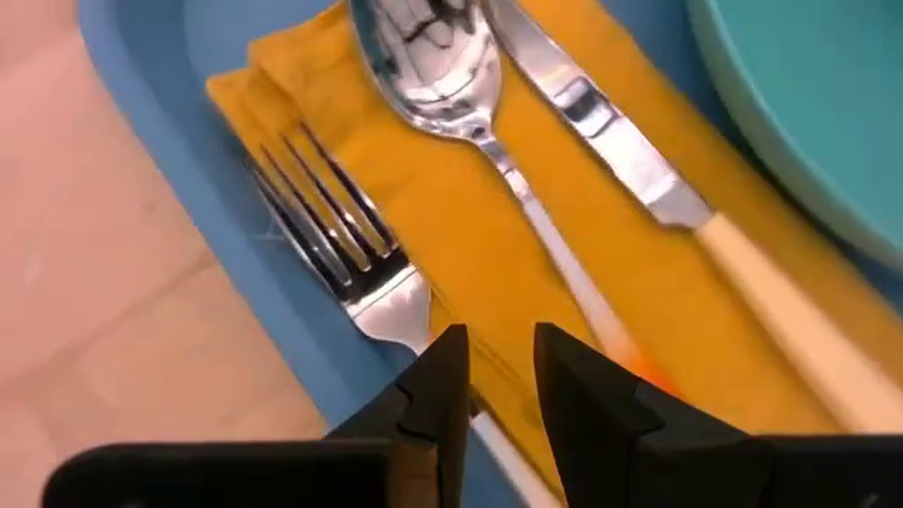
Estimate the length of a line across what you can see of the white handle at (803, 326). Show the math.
True span ≈ 1.7 cm
Edges: (780, 347), (821, 311)
Span in pixels = √((821 - 780)² + (347 - 311)²) = 55 px
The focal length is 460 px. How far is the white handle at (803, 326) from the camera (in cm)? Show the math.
Depth = focal length × true span / span in pixels = 460 × 1.7 / 55 = 14.2 cm
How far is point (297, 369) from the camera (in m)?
0.126
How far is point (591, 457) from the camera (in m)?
0.072
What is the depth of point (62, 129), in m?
0.147
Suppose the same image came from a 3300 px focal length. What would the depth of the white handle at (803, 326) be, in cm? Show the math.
Depth = focal length × true span / span in pixels = 3300 × 1.7 / 55 = 102.0 cm
